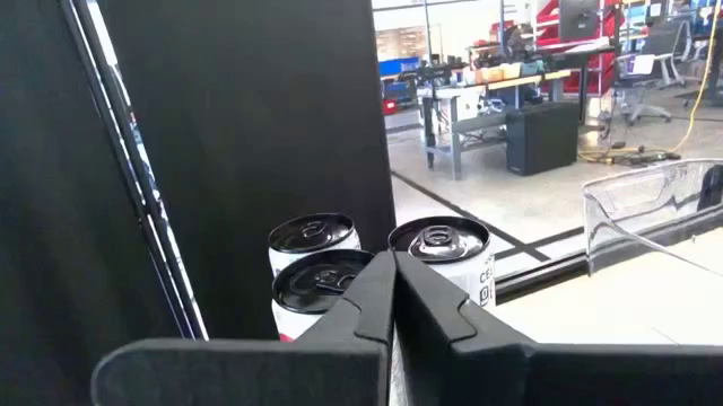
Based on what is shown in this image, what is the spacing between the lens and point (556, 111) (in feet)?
11.055

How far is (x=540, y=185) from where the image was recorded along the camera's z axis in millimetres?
3226

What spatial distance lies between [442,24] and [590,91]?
5.760ft

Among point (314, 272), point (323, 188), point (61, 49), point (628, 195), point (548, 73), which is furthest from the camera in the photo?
point (548, 73)

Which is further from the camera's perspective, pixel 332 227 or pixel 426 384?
pixel 332 227

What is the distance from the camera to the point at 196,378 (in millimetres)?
35

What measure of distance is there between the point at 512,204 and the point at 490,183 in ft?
1.934

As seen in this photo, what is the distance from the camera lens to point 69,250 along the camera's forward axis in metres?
0.641

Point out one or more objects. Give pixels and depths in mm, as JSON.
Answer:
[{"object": "black curtain", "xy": [226, 135], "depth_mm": 715}, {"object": "corner cans", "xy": [435, 243], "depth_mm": 196}]

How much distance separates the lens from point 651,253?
412mm

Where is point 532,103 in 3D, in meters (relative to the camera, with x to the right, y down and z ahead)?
(1.672, -1.019, 3.600)

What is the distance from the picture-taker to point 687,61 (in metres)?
3.902

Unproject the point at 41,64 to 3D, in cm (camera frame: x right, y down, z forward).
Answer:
(-50.3, -22.1, 56.5)

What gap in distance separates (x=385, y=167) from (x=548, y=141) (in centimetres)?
310.6

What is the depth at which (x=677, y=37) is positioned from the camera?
3779 mm

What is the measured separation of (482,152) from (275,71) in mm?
3563

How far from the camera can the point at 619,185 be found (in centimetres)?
37.2
